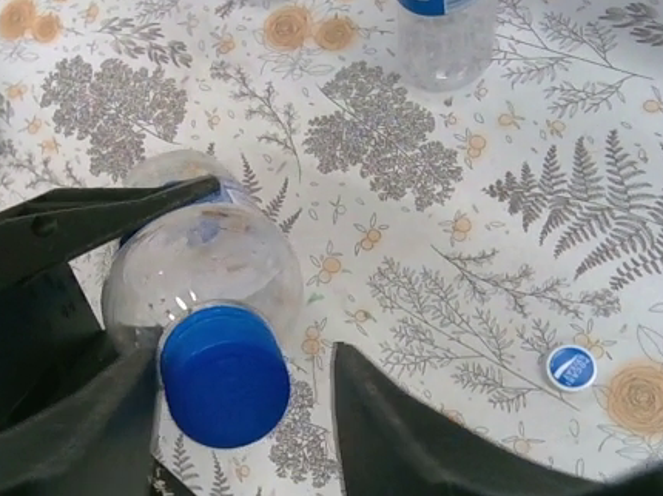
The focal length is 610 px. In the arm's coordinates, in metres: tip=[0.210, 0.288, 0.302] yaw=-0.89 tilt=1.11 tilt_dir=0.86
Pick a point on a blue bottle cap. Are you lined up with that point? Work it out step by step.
Blue bottle cap: at (571, 367)
Going straight down, the gripper lands at: (246, 358)
Error right in the picture: about 0.107 m
Error up in the picture: about 0.011 m
Picture right, in the arm's axes = (cos(yaw), sin(yaw)) = (cos(-0.89), sin(-0.89)) = (0.629, -0.777)
Picture up, in the arm's axes = (-sin(yaw), cos(yaw)) = (0.777, 0.629)
Move = error right * picture right + error up * picture up = 0.107 * (0.629, -0.777) + 0.011 * (0.777, 0.629) = (0.076, -0.076) m
New position = tip + move = (0.210, 0.288) + (0.076, -0.076) = (0.286, 0.212) m
Distance to move = sqrt(0.076^2 + (-0.076)^2) = 0.107 m
Lined up (within 0.02 m)? 0.107 >= 0.02, so no
